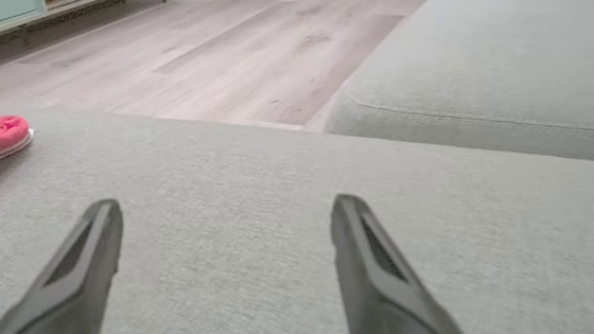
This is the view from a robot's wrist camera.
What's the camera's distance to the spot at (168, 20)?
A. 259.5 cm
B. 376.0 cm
A

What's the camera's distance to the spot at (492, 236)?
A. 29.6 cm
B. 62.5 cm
A

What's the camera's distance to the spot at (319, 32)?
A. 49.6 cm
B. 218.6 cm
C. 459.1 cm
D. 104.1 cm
B

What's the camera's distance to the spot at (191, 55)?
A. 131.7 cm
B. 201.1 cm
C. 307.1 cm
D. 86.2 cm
B

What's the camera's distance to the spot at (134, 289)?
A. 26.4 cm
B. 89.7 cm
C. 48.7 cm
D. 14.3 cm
A

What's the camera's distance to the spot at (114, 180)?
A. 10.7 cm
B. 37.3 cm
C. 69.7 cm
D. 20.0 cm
B

